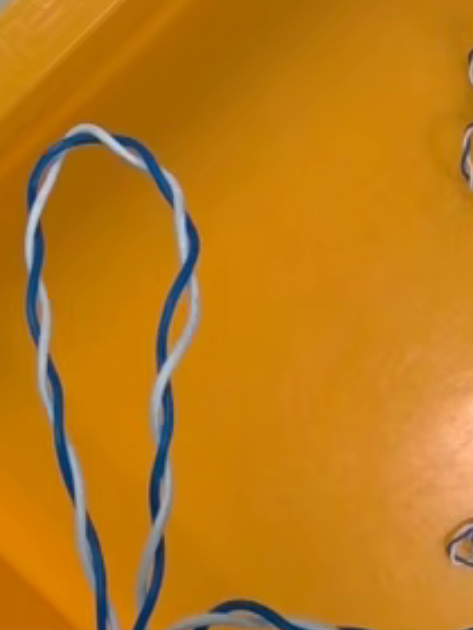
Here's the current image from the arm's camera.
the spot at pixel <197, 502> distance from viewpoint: 0.276 metres
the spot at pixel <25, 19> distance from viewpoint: 0.187 metres
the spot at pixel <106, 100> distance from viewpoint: 0.253 metres
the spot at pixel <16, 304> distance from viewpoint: 0.259 metres
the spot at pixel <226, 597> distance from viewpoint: 0.282 metres
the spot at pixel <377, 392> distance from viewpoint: 0.277 metres
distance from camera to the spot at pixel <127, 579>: 0.277 metres
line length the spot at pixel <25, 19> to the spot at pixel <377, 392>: 0.150 metres
